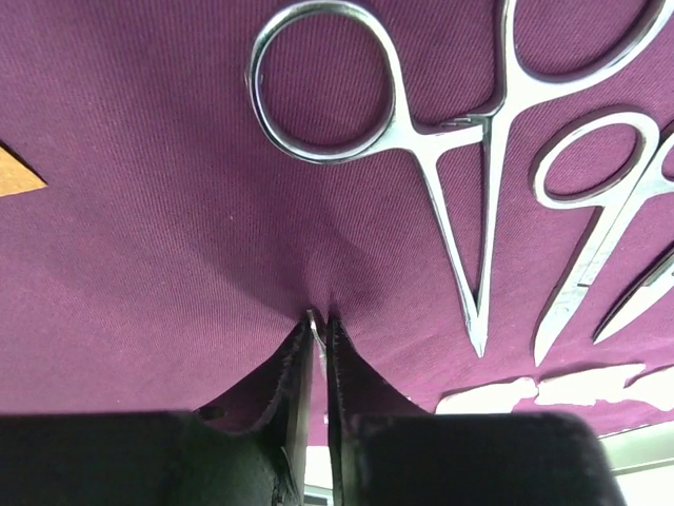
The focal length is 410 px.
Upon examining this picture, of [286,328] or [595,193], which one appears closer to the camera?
[595,193]

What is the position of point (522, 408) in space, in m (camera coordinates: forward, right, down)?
(0.260, 0.114, 0.097)

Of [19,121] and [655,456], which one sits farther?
[655,456]

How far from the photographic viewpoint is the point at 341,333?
12.9 cm

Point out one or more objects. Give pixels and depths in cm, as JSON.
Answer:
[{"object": "finely ribbed cloth", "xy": [157, 211], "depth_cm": 9.2}]

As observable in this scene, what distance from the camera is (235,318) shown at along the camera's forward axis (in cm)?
13.6

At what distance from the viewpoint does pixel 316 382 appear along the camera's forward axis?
0.091 metres

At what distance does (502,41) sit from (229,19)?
0.043 meters

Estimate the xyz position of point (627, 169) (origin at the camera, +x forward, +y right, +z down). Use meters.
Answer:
(0.094, 0.065, -0.020)

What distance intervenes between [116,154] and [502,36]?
73 mm

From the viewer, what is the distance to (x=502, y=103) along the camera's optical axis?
0.247ft

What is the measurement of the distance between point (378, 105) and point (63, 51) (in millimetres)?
51

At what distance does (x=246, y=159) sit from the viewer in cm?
8.3

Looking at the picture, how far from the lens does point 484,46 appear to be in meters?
0.068

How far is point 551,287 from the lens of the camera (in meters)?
0.138

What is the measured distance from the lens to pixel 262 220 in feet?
0.321

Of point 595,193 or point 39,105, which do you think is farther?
point 595,193

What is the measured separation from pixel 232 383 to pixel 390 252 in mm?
110
